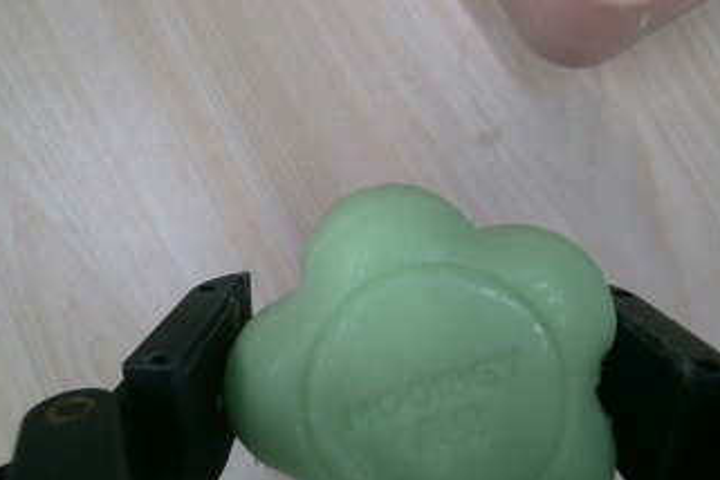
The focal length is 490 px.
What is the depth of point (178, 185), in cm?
16.0
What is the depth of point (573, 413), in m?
0.070
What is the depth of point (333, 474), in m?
0.069
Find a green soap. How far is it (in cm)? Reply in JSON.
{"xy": [413, 373], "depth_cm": 6.8}
